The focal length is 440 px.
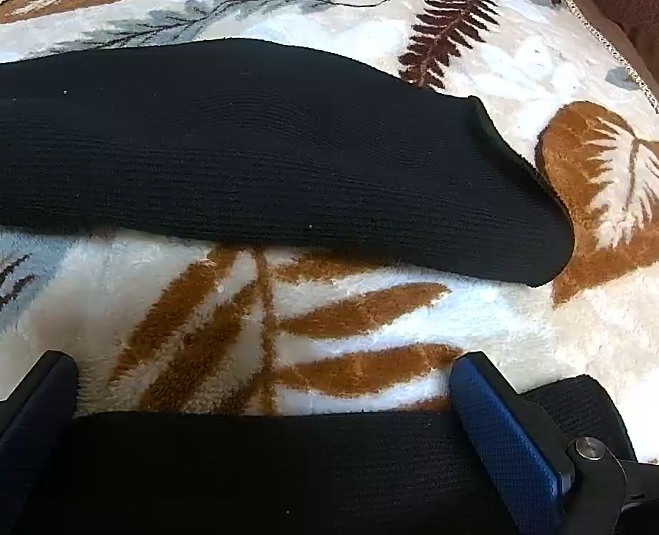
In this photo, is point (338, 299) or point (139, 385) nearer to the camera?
point (139, 385)

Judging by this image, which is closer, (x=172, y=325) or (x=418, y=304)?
(x=172, y=325)

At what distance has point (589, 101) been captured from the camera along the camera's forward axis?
0.22 meters

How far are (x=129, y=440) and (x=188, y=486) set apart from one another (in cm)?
1.8

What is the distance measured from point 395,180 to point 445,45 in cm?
15.0

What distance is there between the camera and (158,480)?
0.09m

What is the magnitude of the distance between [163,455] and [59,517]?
30 millimetres

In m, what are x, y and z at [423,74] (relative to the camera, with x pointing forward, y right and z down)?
(0.196, 0.048, -0.091)

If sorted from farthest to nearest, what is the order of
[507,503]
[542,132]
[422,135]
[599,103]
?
[599,103] > [542,132] > [422,135] > [507,503]

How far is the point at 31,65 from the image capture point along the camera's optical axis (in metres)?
0.14

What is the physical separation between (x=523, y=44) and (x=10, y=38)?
1.068ft

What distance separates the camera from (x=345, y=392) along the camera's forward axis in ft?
0.35

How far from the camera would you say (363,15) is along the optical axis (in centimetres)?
21.5

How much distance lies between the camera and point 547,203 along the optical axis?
130 millimetres

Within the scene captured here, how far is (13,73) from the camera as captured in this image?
13.0cm

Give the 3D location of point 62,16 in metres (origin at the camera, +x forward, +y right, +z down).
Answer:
(0.202, -0.160, -0.154)

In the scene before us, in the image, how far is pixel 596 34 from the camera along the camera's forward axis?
30.4cm

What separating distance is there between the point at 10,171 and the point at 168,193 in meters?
0.05

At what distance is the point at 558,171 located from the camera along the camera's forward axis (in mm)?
177

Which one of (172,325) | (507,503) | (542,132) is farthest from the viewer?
(542,132)

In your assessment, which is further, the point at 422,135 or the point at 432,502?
the point at 422,135

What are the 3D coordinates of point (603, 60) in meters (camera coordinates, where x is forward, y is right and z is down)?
(0.268, 0.221, -0.151)

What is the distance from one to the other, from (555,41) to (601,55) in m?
0.05
